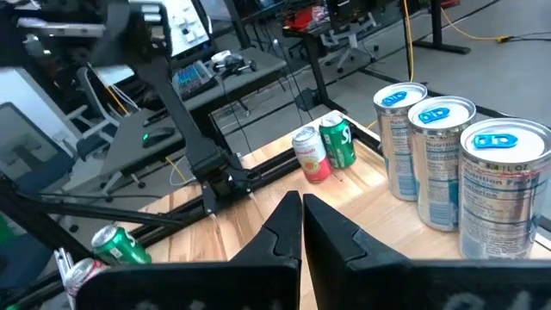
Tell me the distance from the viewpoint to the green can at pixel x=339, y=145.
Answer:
approximately 0.62 meters
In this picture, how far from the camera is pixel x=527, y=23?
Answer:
approximately 2.73 meters
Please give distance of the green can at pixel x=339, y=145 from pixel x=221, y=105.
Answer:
approximately 0.56 meters
